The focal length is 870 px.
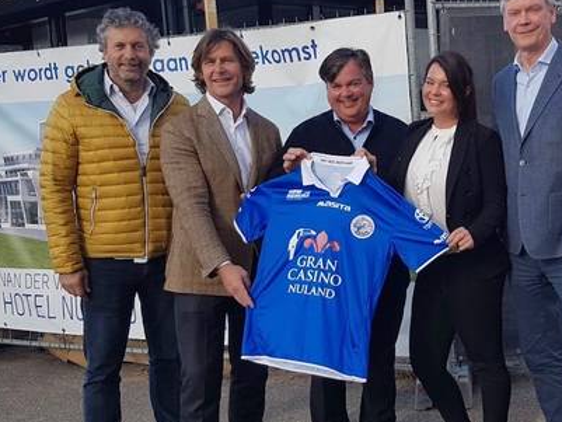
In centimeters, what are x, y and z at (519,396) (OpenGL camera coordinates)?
(138, -107, -490)

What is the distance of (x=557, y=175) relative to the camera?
331 centimetres

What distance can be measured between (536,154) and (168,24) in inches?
321

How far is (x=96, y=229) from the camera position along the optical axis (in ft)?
12.8

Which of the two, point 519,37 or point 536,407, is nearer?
point 519,37

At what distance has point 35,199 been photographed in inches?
245

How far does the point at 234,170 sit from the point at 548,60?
4.43ft

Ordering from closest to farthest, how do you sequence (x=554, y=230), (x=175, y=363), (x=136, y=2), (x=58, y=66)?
(x=554, y=230)
(x=175, y=363)
(x=58, y=66)
(x=136, y=2)

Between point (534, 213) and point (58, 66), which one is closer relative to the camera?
point (534, 213)

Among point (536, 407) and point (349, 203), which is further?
point (536, 407)

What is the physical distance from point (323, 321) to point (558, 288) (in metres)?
0.96

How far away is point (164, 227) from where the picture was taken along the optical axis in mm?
3947

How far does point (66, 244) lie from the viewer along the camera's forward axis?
151 inches

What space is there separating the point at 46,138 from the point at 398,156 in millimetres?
1530

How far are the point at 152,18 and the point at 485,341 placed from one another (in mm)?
8882

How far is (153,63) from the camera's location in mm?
5784

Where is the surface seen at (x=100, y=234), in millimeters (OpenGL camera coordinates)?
(-783, -106, -3894)

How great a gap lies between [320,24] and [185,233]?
2050 mm

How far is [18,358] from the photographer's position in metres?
6.67

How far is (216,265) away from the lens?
3492 millimetres

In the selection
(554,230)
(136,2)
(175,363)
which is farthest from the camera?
(136,2)

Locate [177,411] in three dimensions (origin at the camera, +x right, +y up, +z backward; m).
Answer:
(-0.51, -0.99, -4.32)

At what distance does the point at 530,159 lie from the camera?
3383mm
